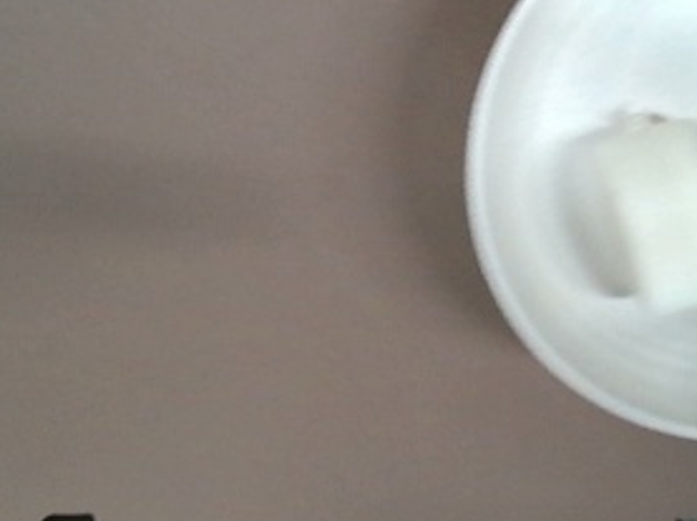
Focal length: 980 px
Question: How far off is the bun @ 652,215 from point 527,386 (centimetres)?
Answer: 9.7 centimetres

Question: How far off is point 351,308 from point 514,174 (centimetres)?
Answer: 9.0 centimetres

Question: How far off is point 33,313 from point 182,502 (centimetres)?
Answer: 10.7 centimetres

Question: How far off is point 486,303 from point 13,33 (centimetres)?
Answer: 21.2 centimetres

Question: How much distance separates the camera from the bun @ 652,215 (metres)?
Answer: 0.362 metres

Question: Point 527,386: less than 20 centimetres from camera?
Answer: nope

